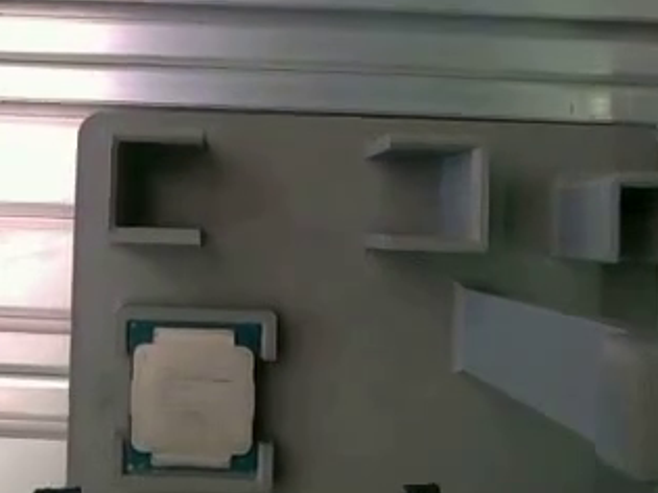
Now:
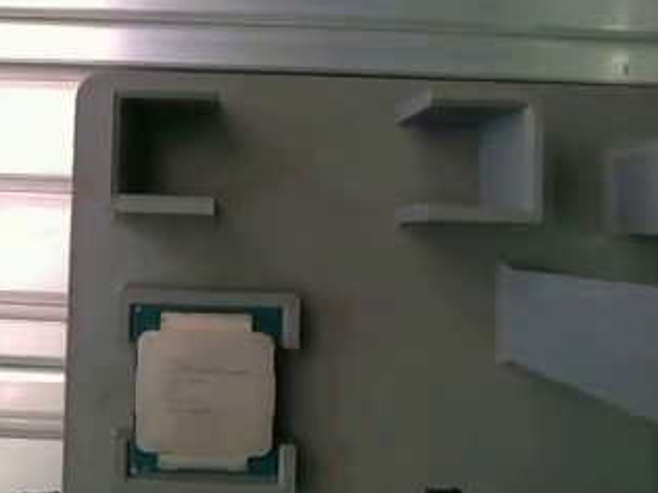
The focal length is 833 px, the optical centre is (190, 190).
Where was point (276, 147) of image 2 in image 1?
[258, 179]
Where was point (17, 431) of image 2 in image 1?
[26, 432]
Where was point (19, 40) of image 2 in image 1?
[27, 81]
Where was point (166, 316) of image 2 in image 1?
[158, 331]
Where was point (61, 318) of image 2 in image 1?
[65, 331]
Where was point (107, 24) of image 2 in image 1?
[108, 67]
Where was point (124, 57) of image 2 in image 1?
[123, 97]
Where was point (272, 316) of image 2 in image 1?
[252, 331]
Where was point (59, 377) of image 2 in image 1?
[63, 383]
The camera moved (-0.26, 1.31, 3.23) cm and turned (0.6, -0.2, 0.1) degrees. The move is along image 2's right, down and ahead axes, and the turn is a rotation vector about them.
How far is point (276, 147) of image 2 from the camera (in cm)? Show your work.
Same point in image 1: (258, 179)
Lens distortion: small
Without the rotation = (258, 179) rotated by (-0.6, 0.2, -0.1) degrees = (261, 188)
Disparity in y = 188 - 147 = 41 px
Pixels from centre = 188 - 190 = -2 px
Depth = (focal length · move down - pixels from centre · move ahead) / disparity = (833 · 1.31 - (-2) · 3.23) / 41 = (1091.23 - (-6.46)) / 41 = 1097.69 / 41 = 26.8 cm
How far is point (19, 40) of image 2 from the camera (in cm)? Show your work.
Same point in image 1: (27, 81)
Lens distortion: small
Without the rotation = (27, 81) rotated by (-0.6, 0.2, -0.1) degrees = (30, 90)
Disparity in y = 90 - 40 = 50 px
Pixels from centre = 90 - 190 = -100 px
Depth = (focal length · move down - pixels from centre · move ahead) / disparity = (833 · 1.31 - (-100) · 3.23) / 50 = (1091.23 - (-323)) / 50 = 1414.23 / 50 = 28.3 cm
